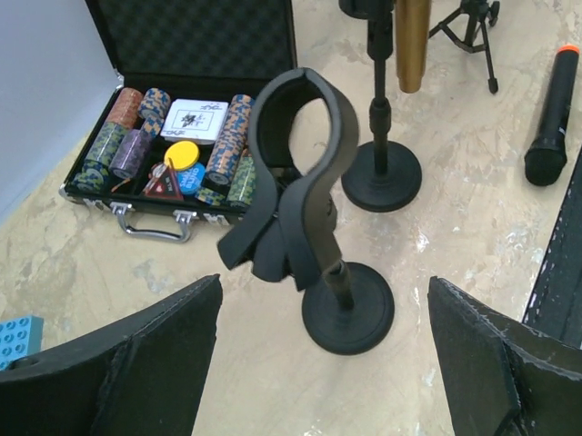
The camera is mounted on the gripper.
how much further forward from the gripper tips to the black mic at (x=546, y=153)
Approx. 12 inches
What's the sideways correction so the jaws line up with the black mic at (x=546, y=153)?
Right: 10 inches
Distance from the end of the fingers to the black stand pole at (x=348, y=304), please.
Approx. 12 inches
